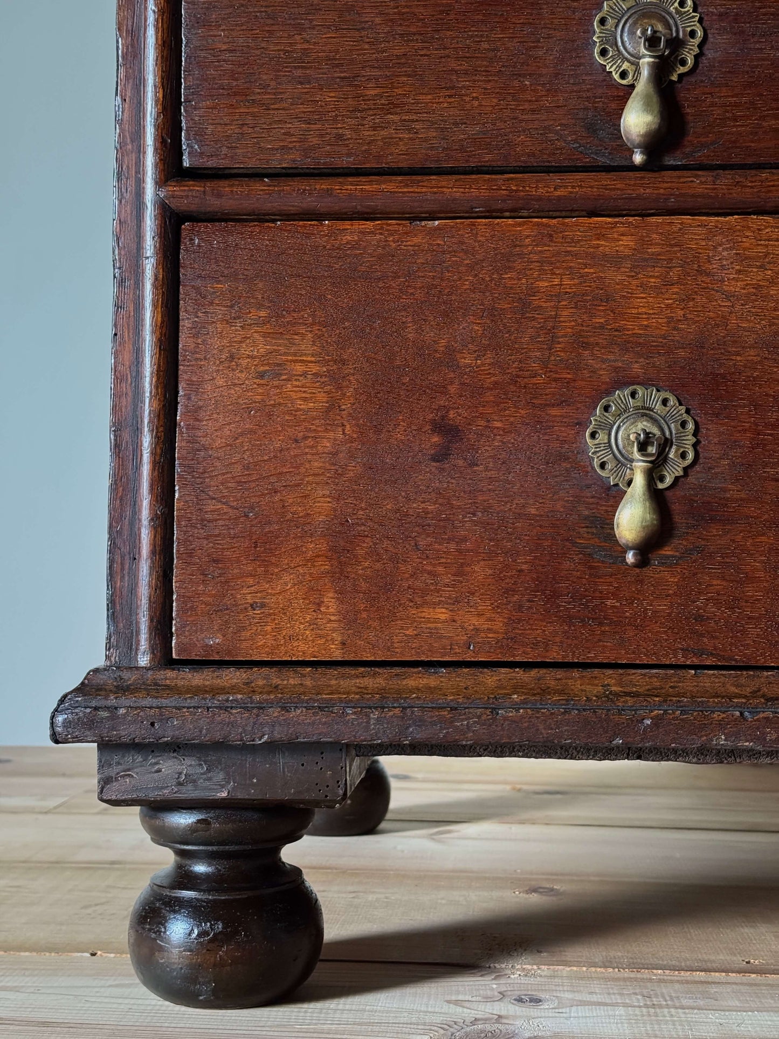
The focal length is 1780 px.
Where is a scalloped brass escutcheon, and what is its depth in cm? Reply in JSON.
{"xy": [641, 458], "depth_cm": 80.2}
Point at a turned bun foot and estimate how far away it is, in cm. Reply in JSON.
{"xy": [226, 909], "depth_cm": 81.0}
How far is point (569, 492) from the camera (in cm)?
81.6
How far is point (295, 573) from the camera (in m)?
0.819
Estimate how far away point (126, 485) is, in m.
0.834
